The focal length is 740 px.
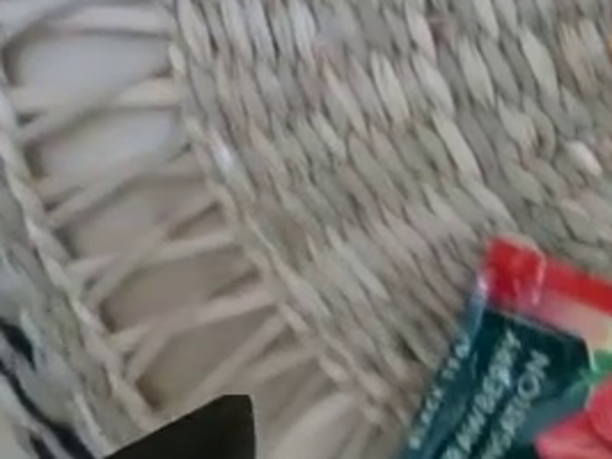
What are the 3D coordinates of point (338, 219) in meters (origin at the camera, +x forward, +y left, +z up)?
(0.146, -0.007, 0.002)

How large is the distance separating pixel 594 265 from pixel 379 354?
46 mm

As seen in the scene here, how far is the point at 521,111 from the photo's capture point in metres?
0.137

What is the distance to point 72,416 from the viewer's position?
16.3 cm

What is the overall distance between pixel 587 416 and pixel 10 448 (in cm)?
12.4

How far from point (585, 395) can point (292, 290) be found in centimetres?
6.1

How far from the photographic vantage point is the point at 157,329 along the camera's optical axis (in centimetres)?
15.7

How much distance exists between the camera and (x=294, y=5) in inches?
5.70

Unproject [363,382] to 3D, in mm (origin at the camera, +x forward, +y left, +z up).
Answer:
(147, -12, -31)

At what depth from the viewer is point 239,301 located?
0.152 m

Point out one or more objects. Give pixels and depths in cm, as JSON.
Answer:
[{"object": "strawberry sachet", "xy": [597, 453], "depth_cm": 13.5}]

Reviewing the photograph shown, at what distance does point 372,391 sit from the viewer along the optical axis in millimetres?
147

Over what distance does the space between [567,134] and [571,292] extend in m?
0.030

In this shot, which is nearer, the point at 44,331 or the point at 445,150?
the point at 445,150

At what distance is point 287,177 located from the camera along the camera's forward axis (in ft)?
0.485

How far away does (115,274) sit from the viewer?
0.516ft
